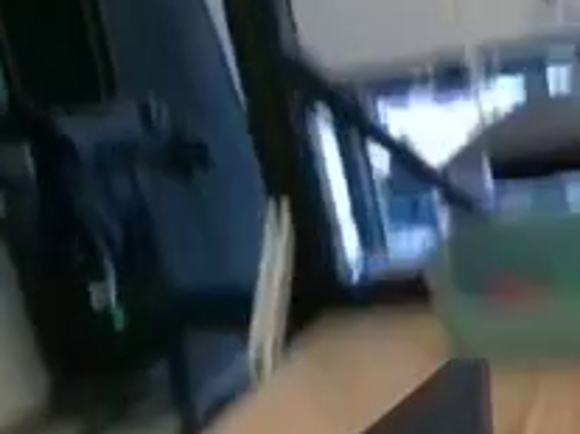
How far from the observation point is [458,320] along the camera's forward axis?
0.641 metres

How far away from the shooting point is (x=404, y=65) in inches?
128.90

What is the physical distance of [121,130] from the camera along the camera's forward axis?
0.950 metres

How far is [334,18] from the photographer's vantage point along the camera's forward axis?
11.019ft

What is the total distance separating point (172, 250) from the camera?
3.236 ft

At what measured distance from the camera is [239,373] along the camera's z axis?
74.5cm

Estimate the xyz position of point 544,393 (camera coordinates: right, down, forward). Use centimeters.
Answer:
(16.2, 11.4, 56.6)

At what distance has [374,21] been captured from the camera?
10.816 feet

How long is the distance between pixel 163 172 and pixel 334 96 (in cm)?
26.7

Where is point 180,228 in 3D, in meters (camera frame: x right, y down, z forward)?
(-0.103, 0.012, 0.997)

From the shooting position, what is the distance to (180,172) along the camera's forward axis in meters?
1.002

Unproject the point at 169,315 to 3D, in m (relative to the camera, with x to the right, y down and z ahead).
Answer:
(-0.107, 0.094, 0.930)

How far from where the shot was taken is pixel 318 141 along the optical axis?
2.639 feet
